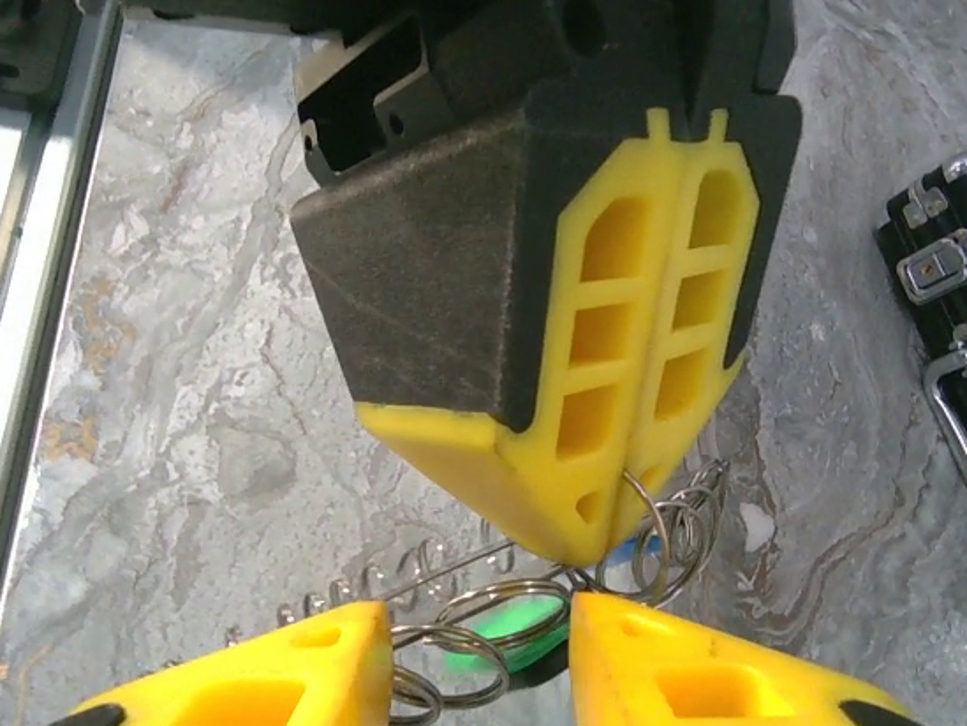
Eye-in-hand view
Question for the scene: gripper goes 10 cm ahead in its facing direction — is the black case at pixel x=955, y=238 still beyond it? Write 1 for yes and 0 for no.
1

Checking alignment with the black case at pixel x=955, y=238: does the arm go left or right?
Right

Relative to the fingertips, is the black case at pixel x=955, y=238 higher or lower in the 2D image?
Higher

